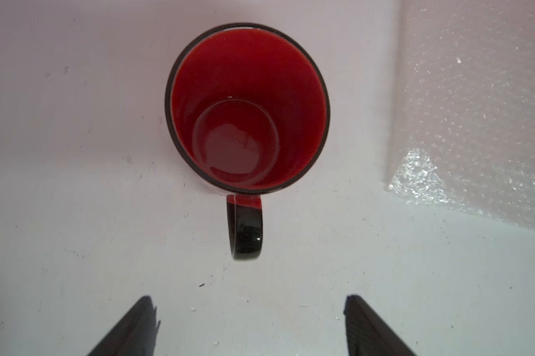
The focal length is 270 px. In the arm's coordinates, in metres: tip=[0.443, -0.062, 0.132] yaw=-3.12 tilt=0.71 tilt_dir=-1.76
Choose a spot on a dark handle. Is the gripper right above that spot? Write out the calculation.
Dark handle: at (246, 230)
Where the gripper would land: (220, 267)
Error right in the image ≈ 0.006 m
Error up in the image ≈ 0.026 m
Image right, in the arm's axes = (cos(yaw), sin(yaw)) = (cos(-3.12), sin(-3.12)) = (-1.000, -0.022)
Image up, in the arm's axes = (-sin(yaw), cos(yaw)) = (0.022, -1.000)
Move = error right · image right + error up · image up = 0.006 · (-1.000, -0.022) + 0.026 · (0.022, -1.000) = (-0.005, -0.026) m
Target = tip + move = (0.443, -0.062) + (-0.005, -0.026) = (0.438, -0.088) m
Distance to move = √((-0.005)² + (-0.026)²) = 0.026 m
Lined up (within 0.02 m)? 0.026 ≥ 0.02, so no
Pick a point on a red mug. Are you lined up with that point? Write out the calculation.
Red mug: at (248, 108)
Where the gripper would land: (220, 267)
Error right in the image ≈ 0.020 m
Error up in the image ≈ 0.119 m
Image right, in the arm's axes = (cos(yaw), sin(yaw)) = (cos(-3.12), sin(-3.12)) = (-1.000, -0.022)
Image up, in the arm's axes = (-sin(yaw), cos(yaw)) = (0.022, -1.000)
Move = error right · image right + error up · image up = 0.020 · (-1.000, -0.022) + 0.119 · (0.022, -1.000) = (-0.017, -0.119) m
Target = tip + move = (0.443, -0.062) + (-0.017, -0.119) = (0.426, -0.181) m
Distance to move = √((-0.017)² + (-0.119)²) = 0.120 m
Lined up (within 0.02 m)? 0.120 ≥ 0.02, so no
